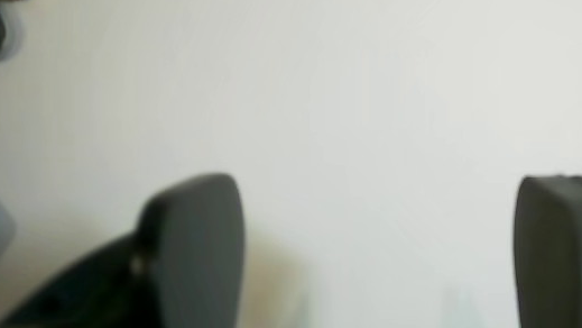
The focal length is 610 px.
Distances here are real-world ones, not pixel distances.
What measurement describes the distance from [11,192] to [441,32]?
0.308 metres

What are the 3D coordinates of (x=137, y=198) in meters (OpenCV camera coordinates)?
(-0.085, 0.021, 0.365)

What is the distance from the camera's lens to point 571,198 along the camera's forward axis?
0.082m

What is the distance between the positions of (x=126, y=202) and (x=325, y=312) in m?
0.145

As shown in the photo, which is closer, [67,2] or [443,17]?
[443,17]

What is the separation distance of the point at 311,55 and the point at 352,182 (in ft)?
0.211

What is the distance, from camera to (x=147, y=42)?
1.199 feet

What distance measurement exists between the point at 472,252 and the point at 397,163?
0.170 ft

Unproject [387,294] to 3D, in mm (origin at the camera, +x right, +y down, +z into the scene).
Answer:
(44, 59, 267)

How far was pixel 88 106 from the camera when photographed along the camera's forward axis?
39.2 centimetres

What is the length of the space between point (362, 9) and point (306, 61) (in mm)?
36

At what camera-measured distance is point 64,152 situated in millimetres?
403

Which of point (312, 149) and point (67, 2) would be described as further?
point (67, 2)

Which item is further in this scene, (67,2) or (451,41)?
(67,2)

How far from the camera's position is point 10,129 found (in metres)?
0.435

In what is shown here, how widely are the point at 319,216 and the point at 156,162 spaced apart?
111 millimetres

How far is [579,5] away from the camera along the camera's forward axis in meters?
0.224

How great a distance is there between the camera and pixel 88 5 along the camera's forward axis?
39.5cm

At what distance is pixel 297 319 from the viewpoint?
297mm

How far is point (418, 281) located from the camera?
0.845ft

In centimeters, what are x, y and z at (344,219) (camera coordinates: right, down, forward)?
(2.6, 2.6, 28.3)
